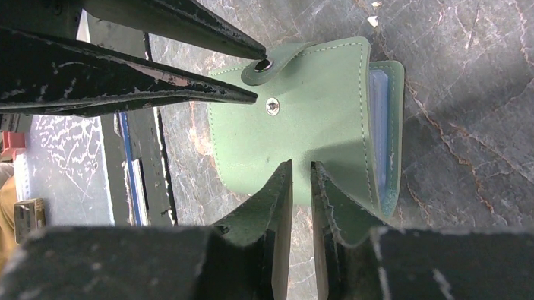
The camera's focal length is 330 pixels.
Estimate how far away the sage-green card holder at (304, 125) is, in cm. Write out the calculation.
True span: about 8.0 cm
Edge pixels: (302, 204), (308, 43)
Span in pixels = sqrt((308 - 302)^2 + (204 - 43)^2) = 161 px
Distance from the camera = focal length * true span / span in pixels = 330 * 8.0 / 161 = 16.4 cm
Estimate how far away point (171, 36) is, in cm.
14.0
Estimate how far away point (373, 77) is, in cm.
14.4
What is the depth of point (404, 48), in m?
0.15
